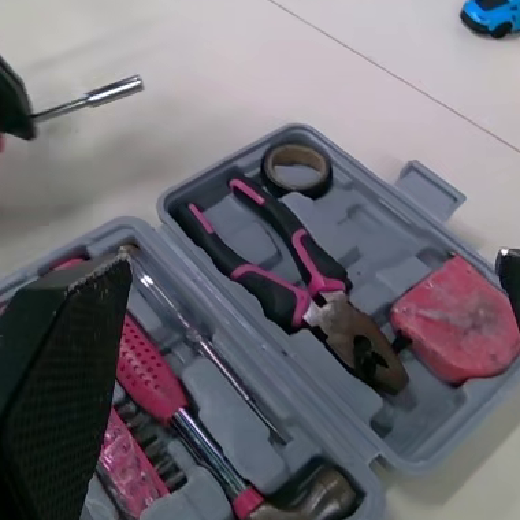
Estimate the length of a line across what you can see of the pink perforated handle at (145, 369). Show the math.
Real size ≈ 2.2 cm
Endpoints: (124, 386), (163, 357)
Apparent size = √((163 - 124)² + (386 - 357)²) = 49 px
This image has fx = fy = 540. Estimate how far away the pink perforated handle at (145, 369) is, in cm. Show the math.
Distance = focal length × real size / apparent size = 540 × 2.2 / 49 = 24.2 cm
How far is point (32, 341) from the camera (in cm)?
6.6
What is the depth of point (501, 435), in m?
0.243
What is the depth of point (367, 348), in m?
0.258
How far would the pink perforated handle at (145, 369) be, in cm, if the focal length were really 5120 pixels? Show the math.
Distance = focal length × real size / apparent size = 5120 × 2.2 / 49 = 229.9 cm
